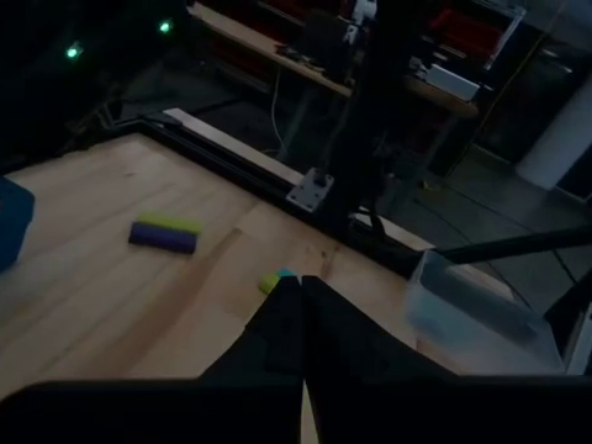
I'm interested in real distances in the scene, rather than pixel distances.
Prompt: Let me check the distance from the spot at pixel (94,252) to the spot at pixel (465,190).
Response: About 4.59 m

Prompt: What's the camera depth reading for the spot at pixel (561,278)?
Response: About 3.49 m

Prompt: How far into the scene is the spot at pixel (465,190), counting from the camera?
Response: About 4.50 m

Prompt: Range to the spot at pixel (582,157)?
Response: About 5.02 m

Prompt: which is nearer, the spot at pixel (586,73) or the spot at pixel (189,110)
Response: The spot at pixel (189,110)

